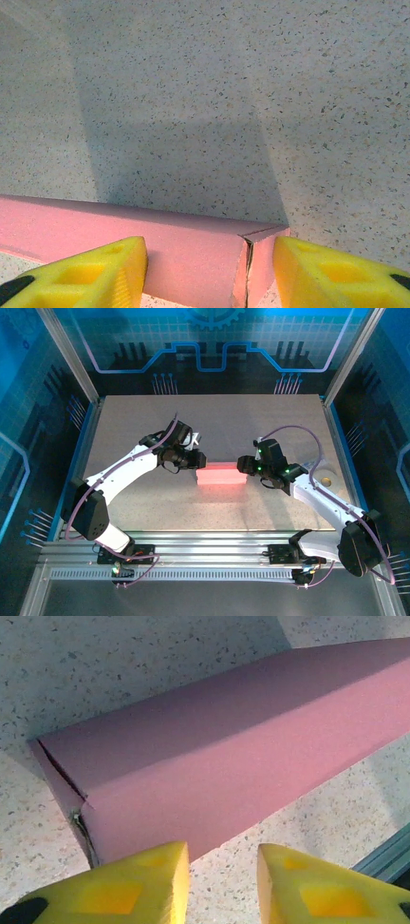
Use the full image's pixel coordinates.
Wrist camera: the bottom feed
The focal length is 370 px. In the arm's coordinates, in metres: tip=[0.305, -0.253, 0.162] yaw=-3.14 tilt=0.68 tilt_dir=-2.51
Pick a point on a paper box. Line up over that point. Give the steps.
Paper box: pixel (265, 747)
Going straight down, the gripper lands at: (200, 847)
Gap right in the image ≈ 0.024 m
Gap up in the image ≈ 0.026 m
Image right, in the arm's axes = (cos(yaw), sin(yaw)) = (cos(-3.14), sin(-3.14)) = (-1.000, -0.002)
Image up, in the arm's axes = (-sin(yaw), cos(yaw)) = (0.002, -1.000)
Move = gap right * image right + gap up * image up = 0.024 * (-1.000, -0.002) + 0.026 * (0.002, -1.000) = (-0.024, -0.026) m
Target = tip + move = (0.305, -0.253) + (-0.024, -0.026) = (0.281, -0.279) m
Distance to move = sqrt((-0.024)^2 + (-0.026)^2) = 0.035 m
Lined up before the move (within 0.02 m)? 0.035 >= 0.02, so no
